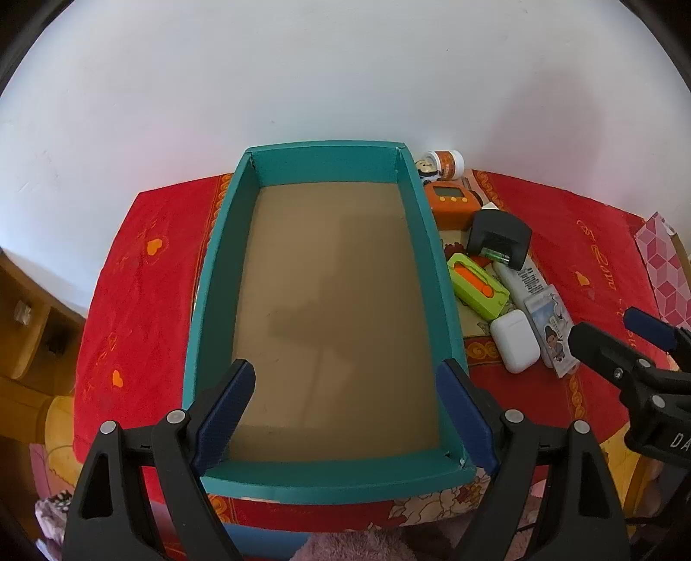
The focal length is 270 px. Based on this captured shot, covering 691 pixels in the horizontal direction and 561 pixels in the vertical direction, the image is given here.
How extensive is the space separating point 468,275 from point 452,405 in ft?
0.550

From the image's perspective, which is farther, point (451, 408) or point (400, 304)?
point (400, 304)

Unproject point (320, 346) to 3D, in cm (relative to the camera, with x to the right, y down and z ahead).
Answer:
(-2.1, 4.7, 21.3)

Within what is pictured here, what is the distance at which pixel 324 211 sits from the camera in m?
0.279

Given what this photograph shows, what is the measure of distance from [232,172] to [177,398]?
29.0 centimetres

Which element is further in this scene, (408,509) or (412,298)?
(412,298)

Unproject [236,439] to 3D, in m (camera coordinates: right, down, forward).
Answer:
(-0.087, 0.120, 0.174)

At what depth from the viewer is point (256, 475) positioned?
133mm

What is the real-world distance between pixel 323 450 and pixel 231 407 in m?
0.127

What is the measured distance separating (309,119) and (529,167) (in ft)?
1.100

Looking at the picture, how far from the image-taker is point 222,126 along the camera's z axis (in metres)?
0.254

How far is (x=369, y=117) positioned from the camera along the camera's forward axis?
266 mm

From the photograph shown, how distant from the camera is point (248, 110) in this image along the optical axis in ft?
0.791

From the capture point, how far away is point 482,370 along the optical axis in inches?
7.99

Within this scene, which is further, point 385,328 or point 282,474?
point 385,328

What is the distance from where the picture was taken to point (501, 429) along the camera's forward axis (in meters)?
0.062

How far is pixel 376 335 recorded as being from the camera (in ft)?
0.715

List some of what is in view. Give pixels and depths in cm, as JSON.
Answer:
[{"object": "empty teal box", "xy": [207, 275], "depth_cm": 18.2}]
